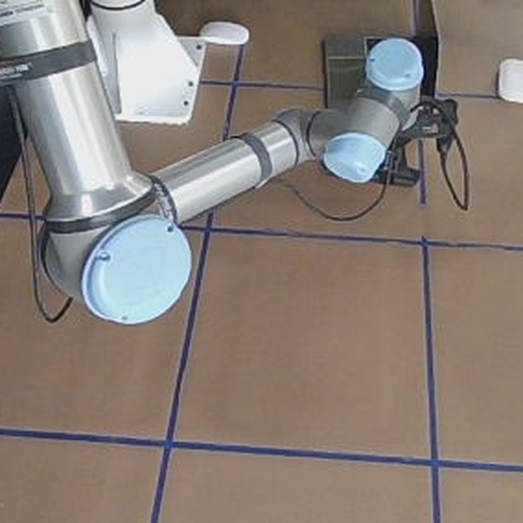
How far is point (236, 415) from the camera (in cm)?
105.1
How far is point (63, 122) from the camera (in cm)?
64.2
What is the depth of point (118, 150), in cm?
68.1
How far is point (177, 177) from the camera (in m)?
0.885
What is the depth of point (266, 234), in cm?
125.2
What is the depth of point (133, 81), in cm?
140.0
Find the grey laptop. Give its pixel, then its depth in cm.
(345, 59), 150.9 cm
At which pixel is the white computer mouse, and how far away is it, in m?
(220, 32), 1.553 m
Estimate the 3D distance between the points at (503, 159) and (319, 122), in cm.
54.2
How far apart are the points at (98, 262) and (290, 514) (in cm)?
51.0
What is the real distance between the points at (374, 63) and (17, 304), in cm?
71.8
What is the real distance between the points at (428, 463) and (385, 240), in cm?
41.0
